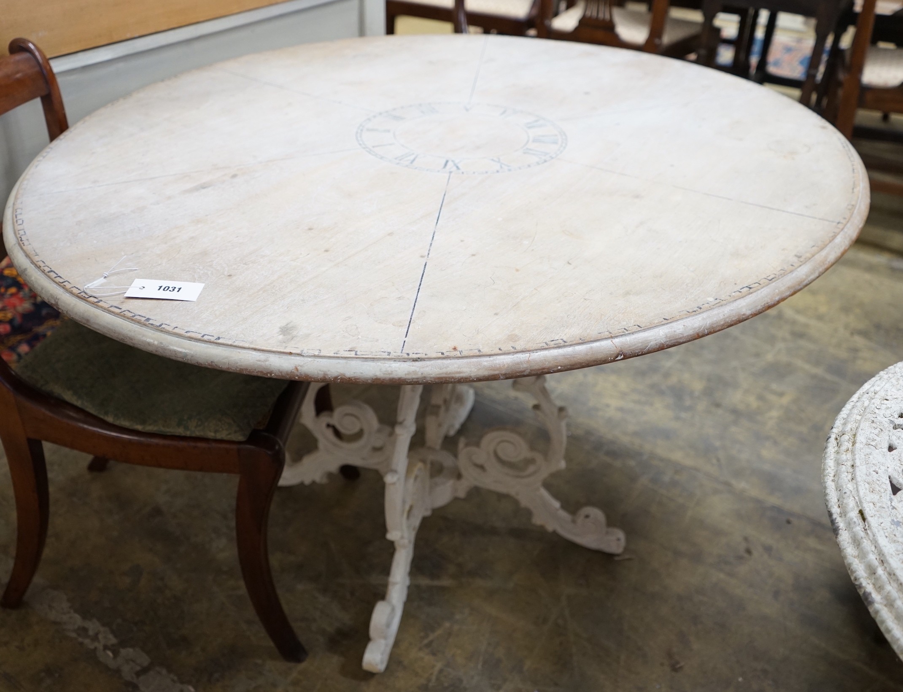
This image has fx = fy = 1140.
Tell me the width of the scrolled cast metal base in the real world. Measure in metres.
0.57 m
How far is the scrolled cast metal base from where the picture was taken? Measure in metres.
1.95 m
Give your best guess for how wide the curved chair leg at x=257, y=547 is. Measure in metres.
0.04 m
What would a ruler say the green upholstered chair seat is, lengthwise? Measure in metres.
0.36 m
